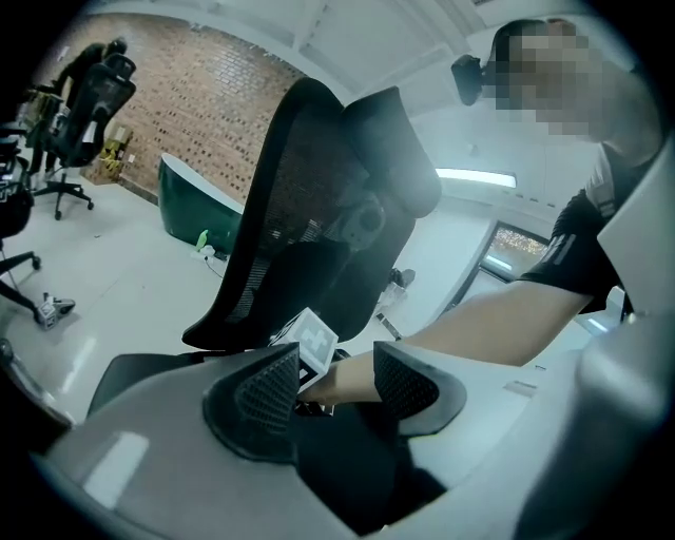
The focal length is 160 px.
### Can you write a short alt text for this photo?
A fisheye view from a gripper shows a person reaching in beside a black mesh chair in a white-floored room.

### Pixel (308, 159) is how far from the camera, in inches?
approx. 9.4 in

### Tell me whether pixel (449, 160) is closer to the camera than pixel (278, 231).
no

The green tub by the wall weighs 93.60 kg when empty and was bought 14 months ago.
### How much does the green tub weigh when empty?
The green tub weighs 93.60 kg when empty.

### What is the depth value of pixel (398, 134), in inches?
approx. 11.3 in

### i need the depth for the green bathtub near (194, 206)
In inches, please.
approx. 43.1 in

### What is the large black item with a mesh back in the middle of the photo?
It is an office chair.

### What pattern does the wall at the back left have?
Brick pattern

